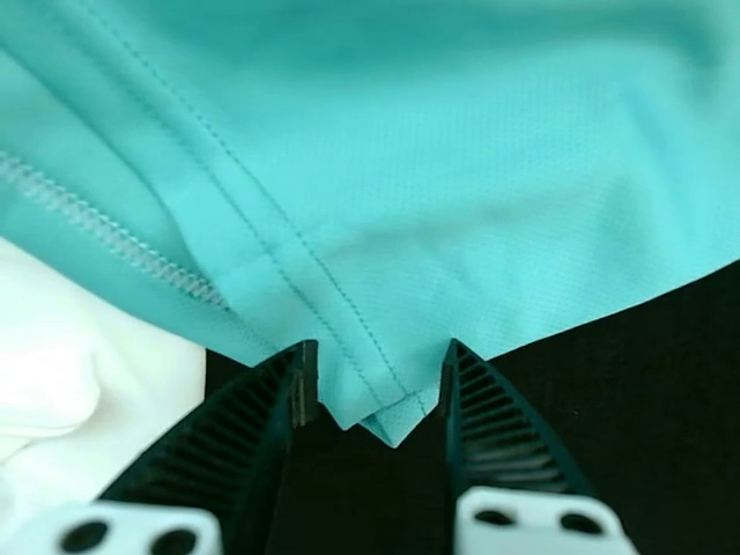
Query: Report the depth difference of pixel [308, 464] with respect to pixel [291, 374]. Tell me briefly.
Result: Roughly 60 mm farther from the camera.
Query: Report the depth difference of pixel [17, 501] with respect to pixel [385, 211]. Tell me briefly.
Result: Roughly 39 mm farther from the camera.
Query: Report the depth difference of pixel [172, 353] with respect to pixel [464, 452]. Tell me briefly.
Result: Roughly 60 mm farther from the camera.
